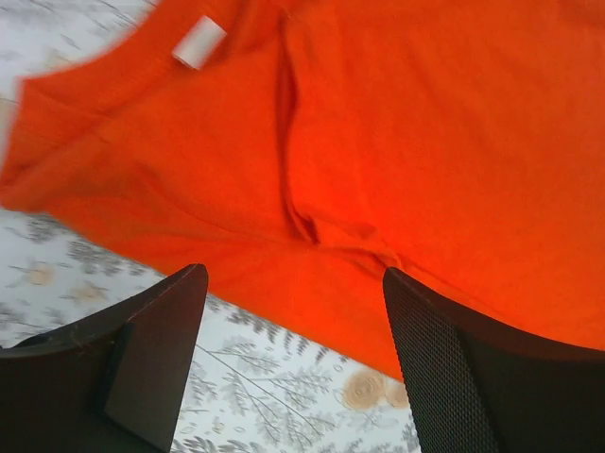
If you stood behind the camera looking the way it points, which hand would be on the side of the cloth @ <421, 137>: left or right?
right
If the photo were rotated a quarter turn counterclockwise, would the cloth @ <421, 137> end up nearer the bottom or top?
top
